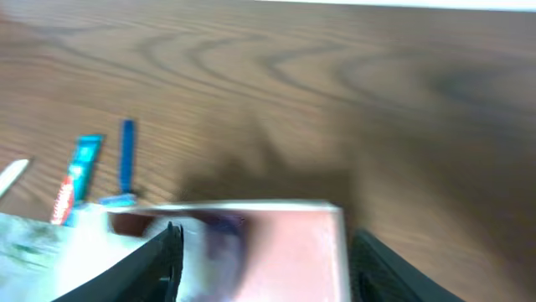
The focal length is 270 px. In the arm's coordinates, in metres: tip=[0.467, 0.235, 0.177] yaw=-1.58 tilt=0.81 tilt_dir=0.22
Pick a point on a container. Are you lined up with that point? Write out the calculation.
Container: at (306, 243)
Going straight down, the gripper lands at: (311, 249)
Offset right in the image ≈ -0.004 m
Offset up in the image ≈ 0.006 m
Image right, in the arm's axes = (cos(yaw), sin(yaw)) = (cos(-1.58), sin(-1.58)) = (-0.009, -1.000)
Image up, in the arm's axes = (-sin(yaw), cos(yaw)) = (1.000, -0.009)
Move = offset right × image right + offset up × image up = -0.004 × (-0.009, -1.000) + 0.006 × (1.000, -0.009) = (0.006, 0.004) m
Target = tip + move = (0.467, 0.235) + (0.006, 0.004) = (0.473, 0.239) m
Length of the move = √(0.006² + 0.004²) = 0.007 m
Lined up (within 0.02 m)? 0.007 < 0.02, so yes
